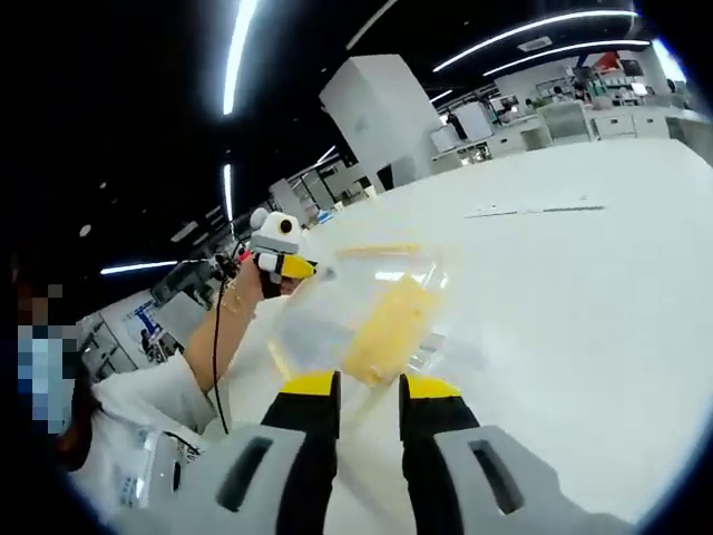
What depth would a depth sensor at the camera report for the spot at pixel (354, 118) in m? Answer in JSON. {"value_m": 2.89}
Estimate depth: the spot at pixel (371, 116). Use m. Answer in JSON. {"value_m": 2.66}
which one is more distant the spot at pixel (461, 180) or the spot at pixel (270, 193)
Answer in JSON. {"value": "spot at pixel (270, 193)"}
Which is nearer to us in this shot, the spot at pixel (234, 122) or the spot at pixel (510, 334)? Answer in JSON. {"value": "spot at pixel (510, 334)"}
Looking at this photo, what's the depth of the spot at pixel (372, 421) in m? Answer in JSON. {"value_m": 0.18}
